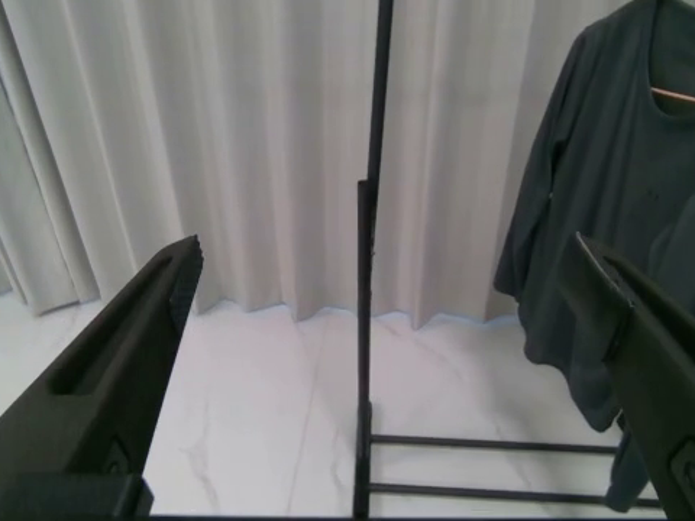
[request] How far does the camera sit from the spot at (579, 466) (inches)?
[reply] 46.3 inches.
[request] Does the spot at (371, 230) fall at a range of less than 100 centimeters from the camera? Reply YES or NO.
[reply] YES.
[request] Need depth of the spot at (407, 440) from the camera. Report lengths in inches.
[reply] 48.5 inches.
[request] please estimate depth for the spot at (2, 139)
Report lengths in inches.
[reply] 55.6 inches.
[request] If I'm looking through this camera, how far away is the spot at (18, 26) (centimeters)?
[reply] 122.8 centimeters.
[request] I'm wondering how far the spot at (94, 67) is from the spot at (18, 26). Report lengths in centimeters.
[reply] 21.2 centimeters.
